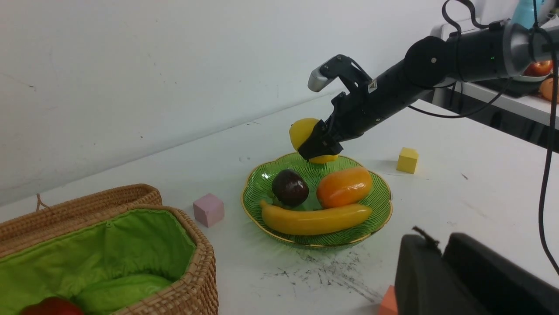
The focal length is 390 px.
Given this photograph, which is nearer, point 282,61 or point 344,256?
point 344,256

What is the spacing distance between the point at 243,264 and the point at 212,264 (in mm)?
144

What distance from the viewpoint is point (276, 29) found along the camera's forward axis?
2.870 ft

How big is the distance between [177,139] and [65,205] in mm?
329

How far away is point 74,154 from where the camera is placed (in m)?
0.718

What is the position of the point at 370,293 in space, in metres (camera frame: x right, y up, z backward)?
(0.120, -0.180, -0.543)

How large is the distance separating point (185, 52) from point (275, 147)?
26.8 centimetres

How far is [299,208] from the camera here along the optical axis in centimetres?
66.4

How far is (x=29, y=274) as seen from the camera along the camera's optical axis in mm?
434

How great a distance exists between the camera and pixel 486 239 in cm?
63.4

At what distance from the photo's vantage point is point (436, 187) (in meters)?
0.750

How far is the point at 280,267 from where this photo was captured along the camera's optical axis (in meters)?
0.576

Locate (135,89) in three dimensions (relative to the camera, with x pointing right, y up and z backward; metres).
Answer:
(-0.273, 0.136, -0.733)

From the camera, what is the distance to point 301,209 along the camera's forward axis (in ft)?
2.180

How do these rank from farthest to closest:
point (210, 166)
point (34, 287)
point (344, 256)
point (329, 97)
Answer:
point (329, 97) > point (210, 166) > point (344, 256) > point (34, 287)

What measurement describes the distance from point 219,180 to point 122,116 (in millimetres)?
218

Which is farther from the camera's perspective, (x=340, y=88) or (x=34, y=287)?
(x=340, y=88)

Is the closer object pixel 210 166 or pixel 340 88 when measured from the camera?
pixel 210 166

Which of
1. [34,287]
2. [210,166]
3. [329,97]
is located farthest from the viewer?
[329,97]

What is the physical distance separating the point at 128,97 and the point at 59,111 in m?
0.117

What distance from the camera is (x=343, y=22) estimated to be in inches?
39.43

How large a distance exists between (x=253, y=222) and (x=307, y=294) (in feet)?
0.530

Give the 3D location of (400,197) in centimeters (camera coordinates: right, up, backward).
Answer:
(21.4, -6.4, -72.0)
